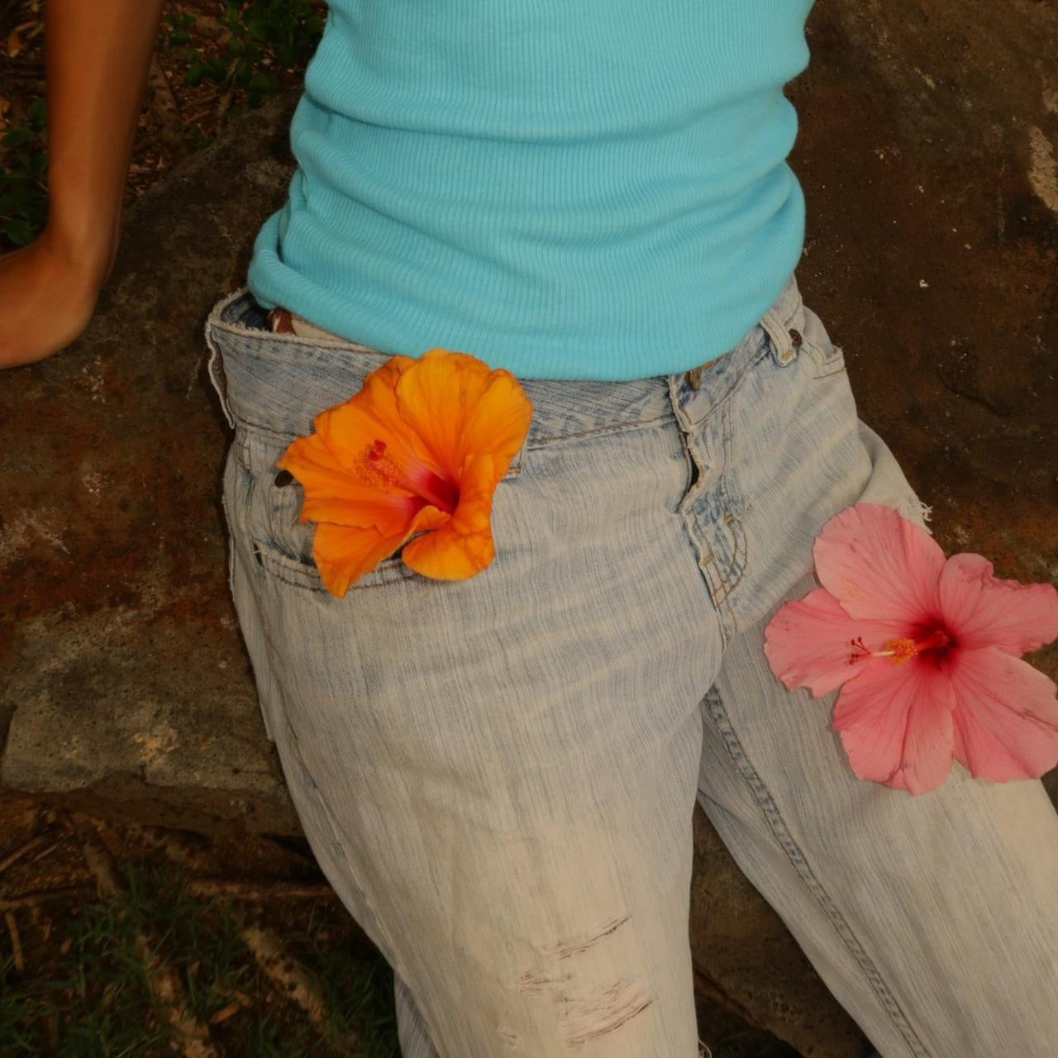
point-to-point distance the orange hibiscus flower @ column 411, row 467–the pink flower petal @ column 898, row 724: 35.1 centimetres
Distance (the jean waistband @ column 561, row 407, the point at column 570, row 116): 16.6 centimetres
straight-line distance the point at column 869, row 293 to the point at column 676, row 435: 38.6 centimetres
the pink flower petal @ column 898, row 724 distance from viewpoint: 95.7 centimetres
